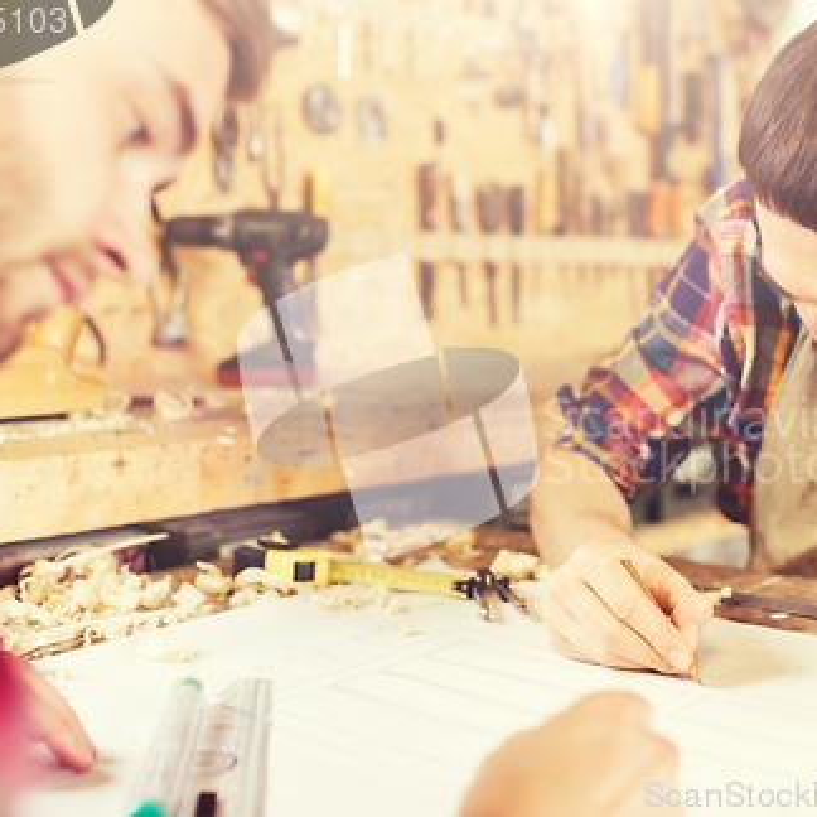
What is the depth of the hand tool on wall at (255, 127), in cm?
168.0
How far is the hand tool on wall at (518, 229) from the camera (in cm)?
214.6
